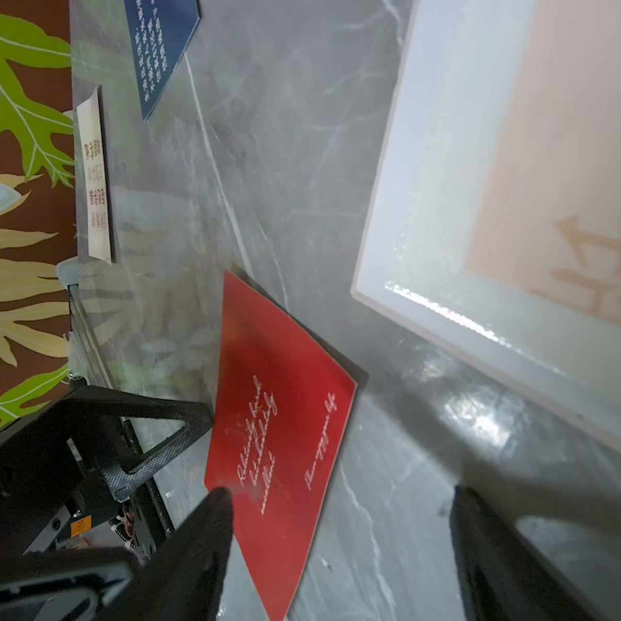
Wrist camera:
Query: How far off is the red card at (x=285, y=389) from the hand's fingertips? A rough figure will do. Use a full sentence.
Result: Distance from the claw tips to the red card at (x=285, y=389) is estimated at 0.06 metres.
